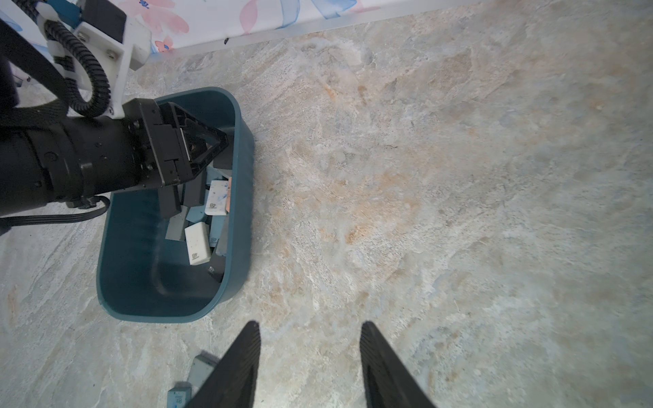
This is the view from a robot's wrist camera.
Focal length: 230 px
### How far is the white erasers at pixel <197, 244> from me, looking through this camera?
In this image, the depth of the white erasers at pixel <197, 244> is roughly 279 millimeters.

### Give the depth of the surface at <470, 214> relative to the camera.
From the lens, the surface at <470, 214> is about 241 millimeters away.

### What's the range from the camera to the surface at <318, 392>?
From where the picture was taken, the surface at <318, 392> is about 235 millimeters away.

